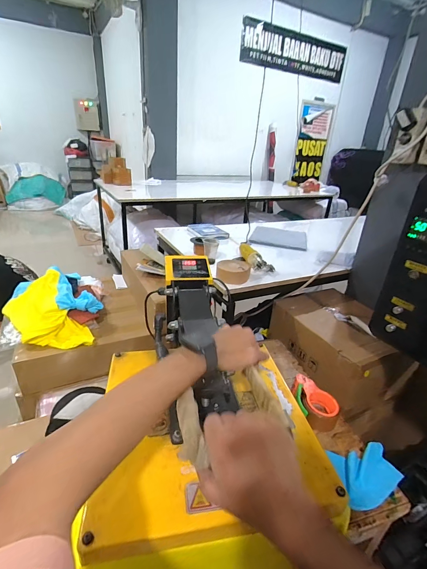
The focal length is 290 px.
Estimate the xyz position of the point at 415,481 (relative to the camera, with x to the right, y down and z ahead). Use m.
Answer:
(0.644, 0.627, 0.909)

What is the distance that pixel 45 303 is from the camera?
1080 millimetres

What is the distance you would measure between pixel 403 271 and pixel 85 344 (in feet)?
3.276

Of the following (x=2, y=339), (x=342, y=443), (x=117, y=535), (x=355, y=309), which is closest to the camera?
(x=117, y=535)

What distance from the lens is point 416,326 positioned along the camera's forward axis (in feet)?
2.174

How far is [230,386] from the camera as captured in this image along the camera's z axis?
613mm

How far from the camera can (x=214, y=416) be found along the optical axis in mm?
335

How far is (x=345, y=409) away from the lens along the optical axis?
36.41 inches

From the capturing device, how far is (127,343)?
3.561 ft

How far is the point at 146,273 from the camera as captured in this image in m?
1.256

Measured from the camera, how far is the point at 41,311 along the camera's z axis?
1060 millimetres

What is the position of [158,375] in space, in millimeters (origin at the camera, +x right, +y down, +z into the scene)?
(-69, 114, 357)

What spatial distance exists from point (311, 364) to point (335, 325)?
165 mm

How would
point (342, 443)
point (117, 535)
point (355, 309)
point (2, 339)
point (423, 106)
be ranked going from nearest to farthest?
point (117, 535) < point (342, 443) < point (423, 106) < point (2, 339) < point (355, 309)

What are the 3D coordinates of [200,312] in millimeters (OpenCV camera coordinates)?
(-32, 68, 685)

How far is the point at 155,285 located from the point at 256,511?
3.161 ft

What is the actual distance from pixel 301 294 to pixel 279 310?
0.136 meters

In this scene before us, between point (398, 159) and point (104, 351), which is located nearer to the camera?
point (398, 159)

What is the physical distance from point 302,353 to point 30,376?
3.175ft

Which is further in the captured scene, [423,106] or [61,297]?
[61,297]

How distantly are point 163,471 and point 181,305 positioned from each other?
0.352 metres

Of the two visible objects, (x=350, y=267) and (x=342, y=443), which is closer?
(x=342, y=443)

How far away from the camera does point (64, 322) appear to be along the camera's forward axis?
3.438 feet
